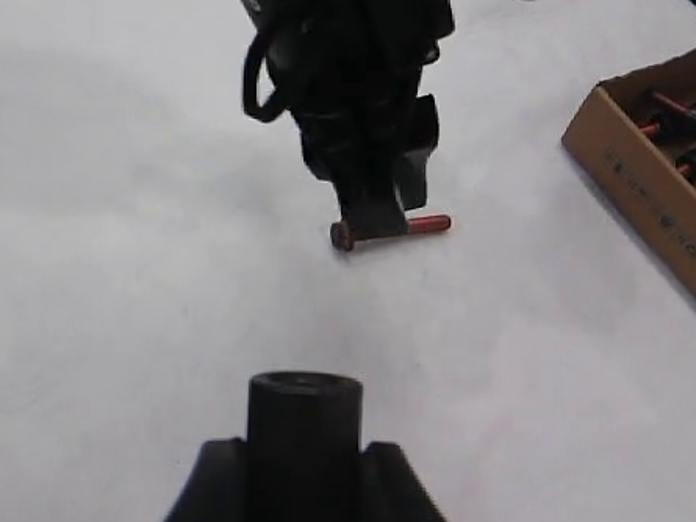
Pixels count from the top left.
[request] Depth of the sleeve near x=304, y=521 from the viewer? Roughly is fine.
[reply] around 10 cm
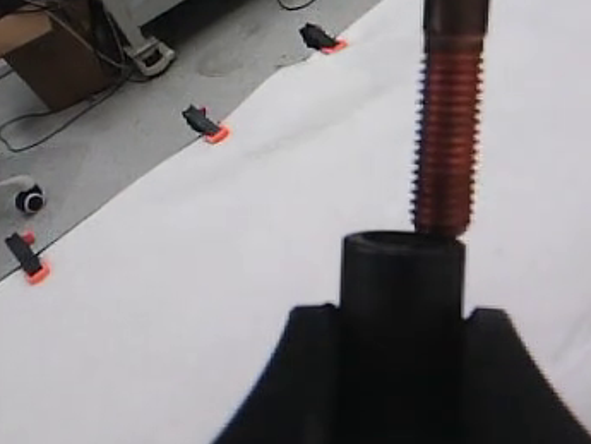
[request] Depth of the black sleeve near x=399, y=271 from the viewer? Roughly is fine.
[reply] around 11 cm
